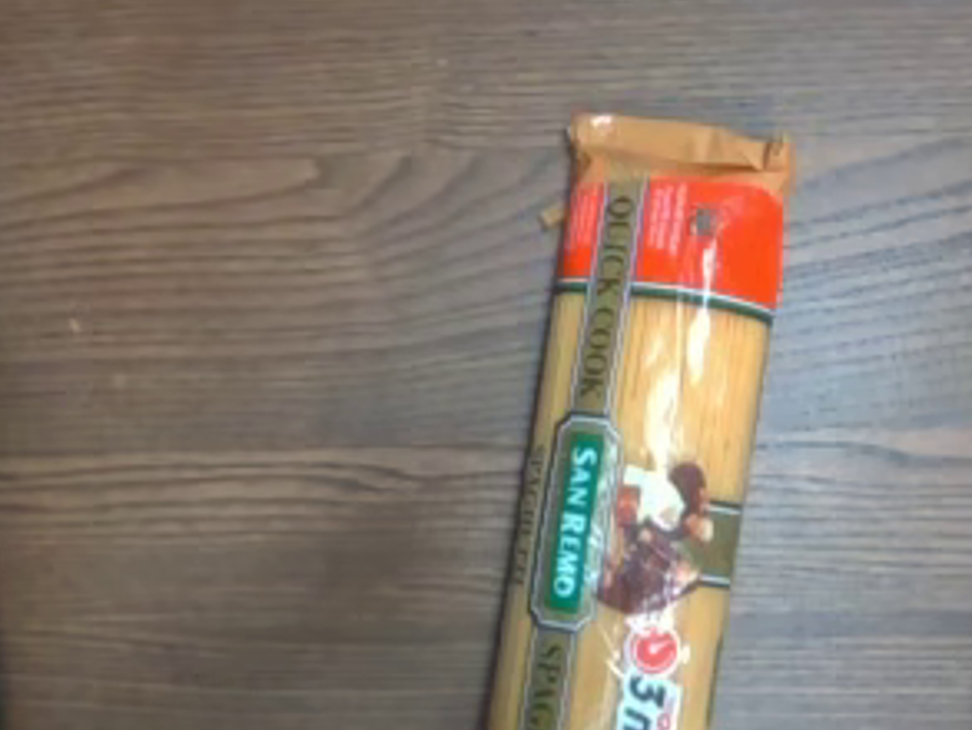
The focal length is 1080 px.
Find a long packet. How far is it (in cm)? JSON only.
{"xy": [618, 598], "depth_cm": 39.9}
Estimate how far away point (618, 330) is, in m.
0.411
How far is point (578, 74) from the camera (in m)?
0.452
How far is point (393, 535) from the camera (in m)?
0.441
